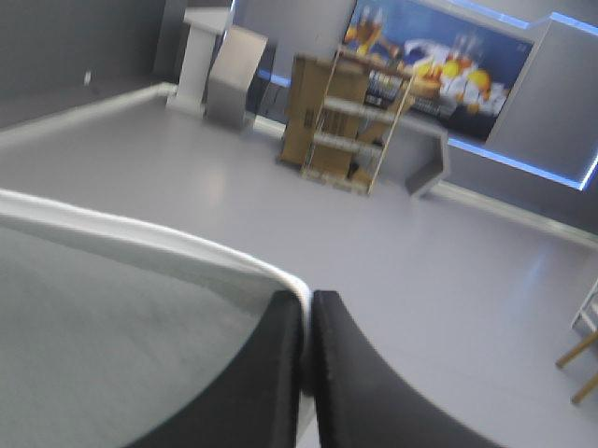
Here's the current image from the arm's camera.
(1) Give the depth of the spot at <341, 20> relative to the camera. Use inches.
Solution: Estimated at 188 in.
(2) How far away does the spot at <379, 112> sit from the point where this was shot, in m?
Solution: Looks like 4.29 m.
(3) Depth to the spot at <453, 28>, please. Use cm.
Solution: Looks like 465 cm.
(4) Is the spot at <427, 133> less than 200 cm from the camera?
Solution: No.
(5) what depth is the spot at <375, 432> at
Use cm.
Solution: 6 cm or so.
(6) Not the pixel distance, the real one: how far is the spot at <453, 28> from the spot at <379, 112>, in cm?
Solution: Approximately 125 cm.
